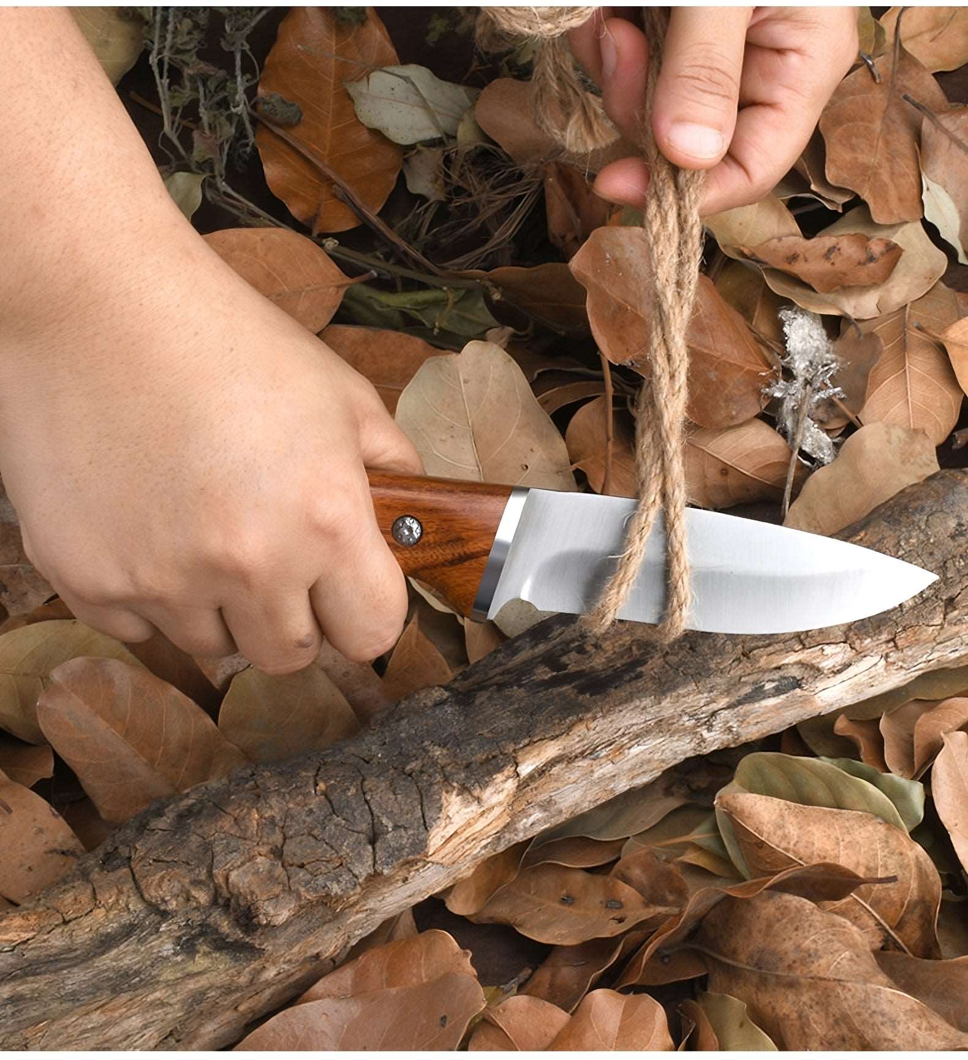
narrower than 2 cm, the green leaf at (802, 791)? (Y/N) N
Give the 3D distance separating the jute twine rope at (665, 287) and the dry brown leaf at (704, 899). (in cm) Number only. 14.8
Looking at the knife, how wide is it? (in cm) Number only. 2.6
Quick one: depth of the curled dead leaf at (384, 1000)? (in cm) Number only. 36.5
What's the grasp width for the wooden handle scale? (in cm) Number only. 2.7
